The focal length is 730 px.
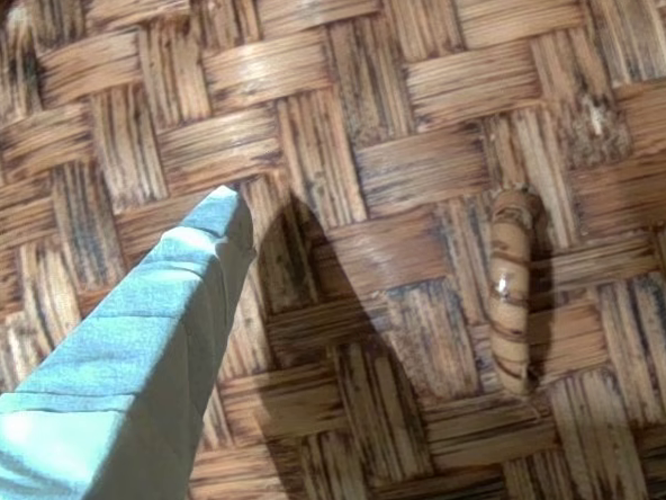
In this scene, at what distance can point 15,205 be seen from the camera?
171 mm

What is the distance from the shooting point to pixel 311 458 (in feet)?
0.48

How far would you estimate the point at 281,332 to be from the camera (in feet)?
0.49

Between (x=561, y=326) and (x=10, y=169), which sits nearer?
(x=561, y=326)

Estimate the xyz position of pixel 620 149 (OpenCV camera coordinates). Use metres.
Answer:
(0.055, -0.019, 0.133)

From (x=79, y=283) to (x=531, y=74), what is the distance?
102 mm

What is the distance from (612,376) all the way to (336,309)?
0.06m

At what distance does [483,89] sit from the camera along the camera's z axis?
5.52 inches

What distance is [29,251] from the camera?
0.17 metres

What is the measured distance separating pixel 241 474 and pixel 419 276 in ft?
0.18

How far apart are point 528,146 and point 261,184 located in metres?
0.05

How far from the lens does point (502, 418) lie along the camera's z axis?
139mm

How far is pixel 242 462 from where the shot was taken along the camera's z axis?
152mm

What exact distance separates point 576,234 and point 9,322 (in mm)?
121

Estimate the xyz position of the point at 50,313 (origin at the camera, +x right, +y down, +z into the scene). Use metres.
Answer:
(-0.058, 0.013, 0.166)

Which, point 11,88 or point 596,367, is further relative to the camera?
point 11,88

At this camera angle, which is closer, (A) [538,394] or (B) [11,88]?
(A) [538,394]

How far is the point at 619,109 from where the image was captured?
0.13 metres

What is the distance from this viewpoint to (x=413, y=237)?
0.14 metres

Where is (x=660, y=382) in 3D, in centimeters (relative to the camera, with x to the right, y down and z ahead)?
(6.3, 2.5, 13.2)

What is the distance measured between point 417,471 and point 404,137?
6.5cm
